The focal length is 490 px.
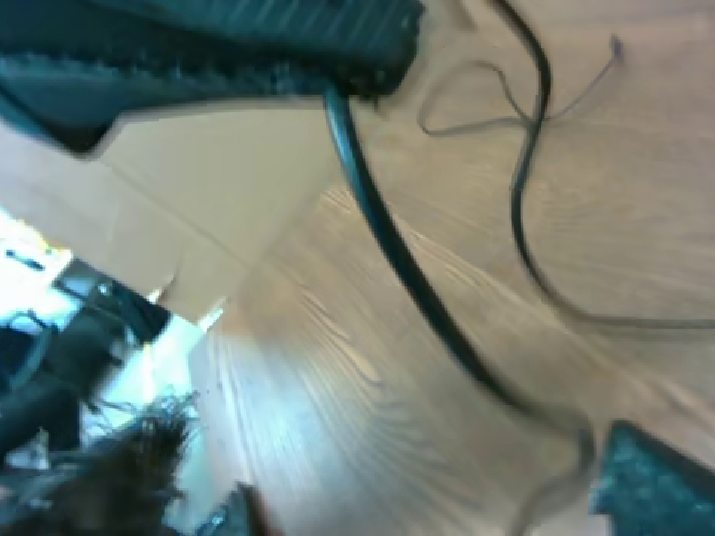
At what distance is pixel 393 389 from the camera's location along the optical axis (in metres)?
0.512

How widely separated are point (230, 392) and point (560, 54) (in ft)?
2.224

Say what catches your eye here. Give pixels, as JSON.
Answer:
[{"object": "thin cord", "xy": [519, 195]}, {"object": "held cable", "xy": [401, 259]}]

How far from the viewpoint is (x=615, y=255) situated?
0.413 m

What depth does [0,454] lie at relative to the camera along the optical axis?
1.710 meters

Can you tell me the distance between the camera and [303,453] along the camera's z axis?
21.83 inches

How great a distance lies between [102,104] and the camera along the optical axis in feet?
0.341

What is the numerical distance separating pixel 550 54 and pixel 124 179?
0.667 meters

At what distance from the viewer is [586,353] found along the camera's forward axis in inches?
15.07

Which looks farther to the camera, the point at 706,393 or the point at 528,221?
the point at 528,221

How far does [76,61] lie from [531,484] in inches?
15.00

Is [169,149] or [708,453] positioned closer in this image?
[708,453]

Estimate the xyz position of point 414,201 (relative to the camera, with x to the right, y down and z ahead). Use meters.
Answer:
(0.082, -0.094, 0.685)

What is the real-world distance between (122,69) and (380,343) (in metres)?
0.497

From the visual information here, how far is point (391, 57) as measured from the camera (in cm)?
8.4

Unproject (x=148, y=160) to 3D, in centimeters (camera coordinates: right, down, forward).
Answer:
(-32.8, -17.0, 78.5)

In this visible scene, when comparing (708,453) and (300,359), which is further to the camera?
(300,359)

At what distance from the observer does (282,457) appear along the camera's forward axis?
574mm
